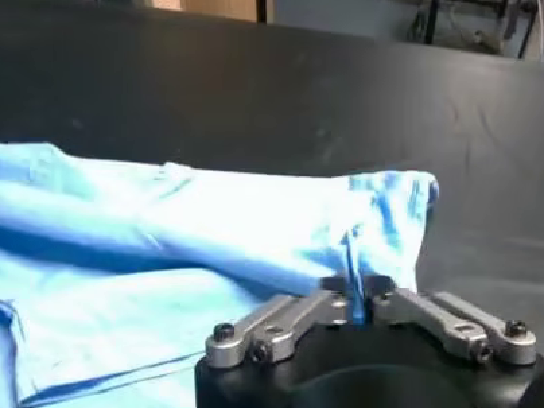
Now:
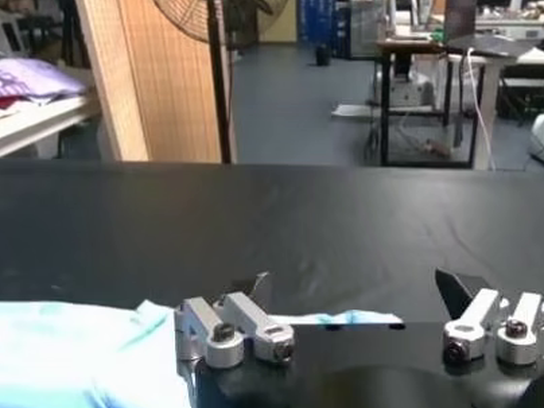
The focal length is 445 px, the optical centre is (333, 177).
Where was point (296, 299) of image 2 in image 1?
[309, 164]
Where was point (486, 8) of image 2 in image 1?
out of view
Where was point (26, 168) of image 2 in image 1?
[49, 4]
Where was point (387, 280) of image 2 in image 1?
[404, 158]
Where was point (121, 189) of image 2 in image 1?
[146, 35]
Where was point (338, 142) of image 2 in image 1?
[382, 22]
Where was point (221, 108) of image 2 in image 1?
out of view
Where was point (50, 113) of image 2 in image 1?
out of view
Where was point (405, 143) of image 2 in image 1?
[453, 31]
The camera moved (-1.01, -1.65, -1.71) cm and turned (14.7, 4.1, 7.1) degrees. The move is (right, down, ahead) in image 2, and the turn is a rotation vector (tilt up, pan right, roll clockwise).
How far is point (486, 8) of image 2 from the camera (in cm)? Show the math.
Same point in image 1: out of view, so can't triangulate
Estimated depth ≈ 363.1 cm
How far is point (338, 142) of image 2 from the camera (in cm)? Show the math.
Same point in image 1: (382, 22)
Lens distortion: small
Without the rotation = (382, 22) rotated by (-14.7, -4.1, -7.1) degrees = (337, 139)
Parallax in y = 139 - 142 = -3 px, too small to triangulate
Estimated depth ≈ 311.0 cm
